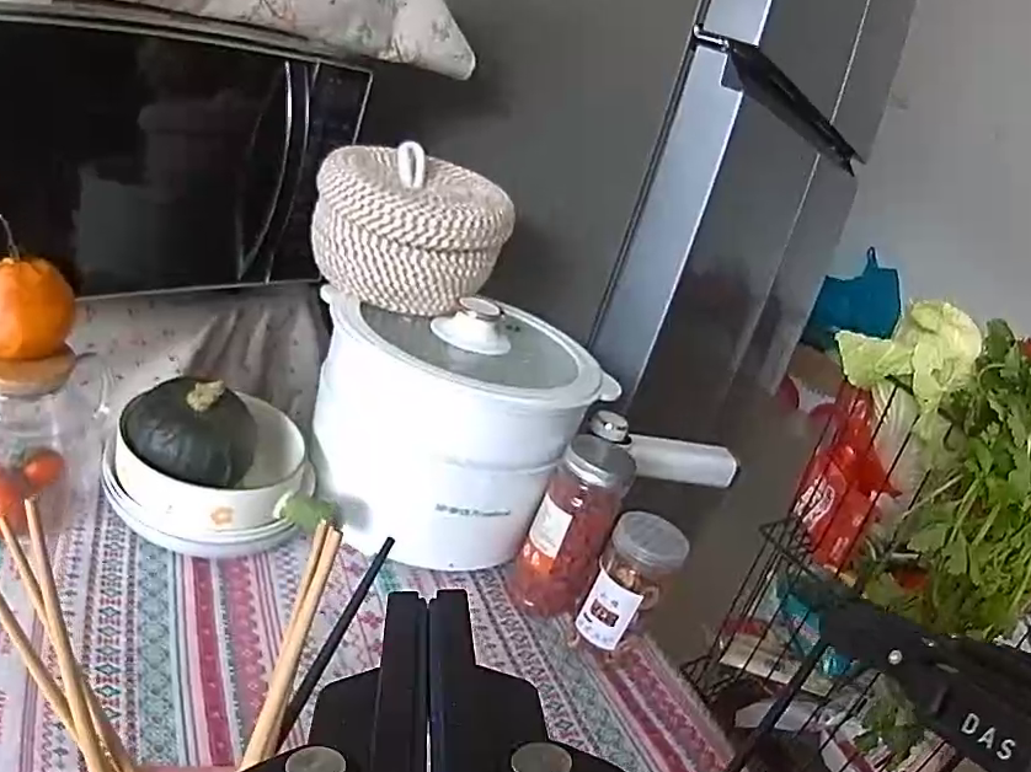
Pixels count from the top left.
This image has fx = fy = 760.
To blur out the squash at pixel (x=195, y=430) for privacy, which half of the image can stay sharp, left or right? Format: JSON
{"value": "right"}
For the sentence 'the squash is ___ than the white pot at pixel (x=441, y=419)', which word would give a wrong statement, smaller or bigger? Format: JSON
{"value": "bigger"}
